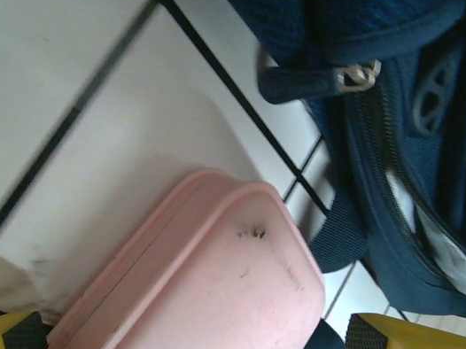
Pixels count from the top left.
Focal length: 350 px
**gap between jaw tips and the zip near column 386, row 191? A rough figure will do. Write numbers in words.**
One hundred two millimetres

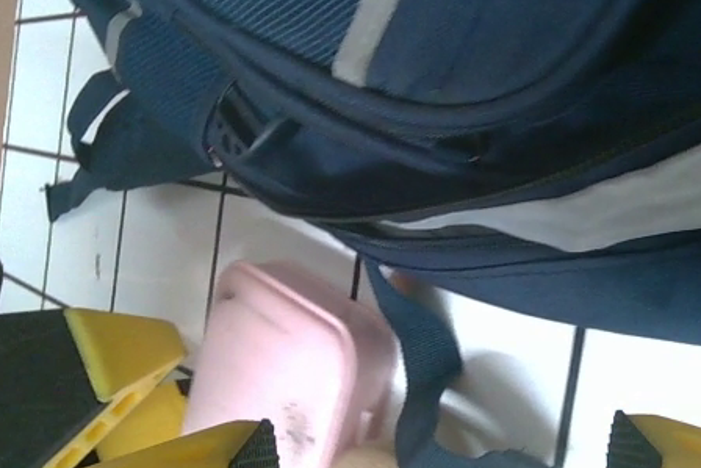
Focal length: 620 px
**gap between jaw tips and the loose strap near column 429, row 420? A rough figure will do. Write numbers in words.**
One hundred twenty-two millimetres

